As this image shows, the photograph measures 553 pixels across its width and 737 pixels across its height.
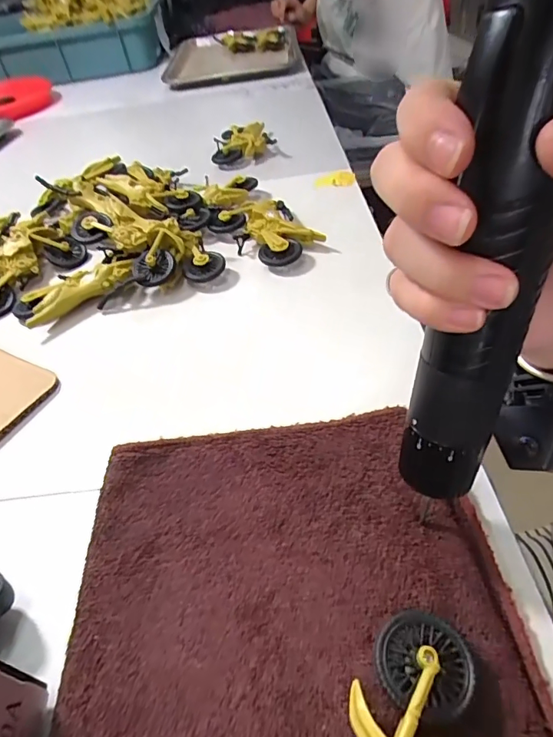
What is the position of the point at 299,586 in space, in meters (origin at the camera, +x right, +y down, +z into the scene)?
(0.011, 0.102, 0.219)

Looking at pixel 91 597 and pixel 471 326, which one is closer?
pixel 471 326

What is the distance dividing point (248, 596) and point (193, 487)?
0.222ft

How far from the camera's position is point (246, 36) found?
3.109 feet

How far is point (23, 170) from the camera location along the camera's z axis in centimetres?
81.7

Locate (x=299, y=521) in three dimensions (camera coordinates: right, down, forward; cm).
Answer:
(1.1, 7.7, 23.7)

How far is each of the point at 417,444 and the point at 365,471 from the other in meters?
0.062

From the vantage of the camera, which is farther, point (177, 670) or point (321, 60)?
point (321, 60)

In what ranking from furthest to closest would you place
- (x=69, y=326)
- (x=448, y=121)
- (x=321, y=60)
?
(x=321, y=60), (x=69, y=326), (x=448, y=121)

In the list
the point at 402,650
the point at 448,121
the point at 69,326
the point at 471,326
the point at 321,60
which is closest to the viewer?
the point at 448,121

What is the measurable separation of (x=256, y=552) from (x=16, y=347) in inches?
10.45

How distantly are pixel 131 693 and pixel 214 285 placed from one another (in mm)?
298

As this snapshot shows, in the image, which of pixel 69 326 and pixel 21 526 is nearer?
pixel 21 526

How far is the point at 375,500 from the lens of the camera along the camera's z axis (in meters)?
0.243

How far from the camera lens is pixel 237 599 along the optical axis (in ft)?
0.716

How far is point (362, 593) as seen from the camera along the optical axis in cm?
21.4

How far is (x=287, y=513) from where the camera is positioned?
24.0 centimetres

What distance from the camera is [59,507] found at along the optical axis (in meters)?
0.272

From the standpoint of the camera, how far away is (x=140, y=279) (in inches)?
15.50

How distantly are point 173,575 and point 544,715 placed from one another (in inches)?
6.42

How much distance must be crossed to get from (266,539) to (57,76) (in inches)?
41.62

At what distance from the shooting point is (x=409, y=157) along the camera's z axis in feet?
0.477

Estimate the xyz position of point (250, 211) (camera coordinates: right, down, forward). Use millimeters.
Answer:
(-25, -151, 453)
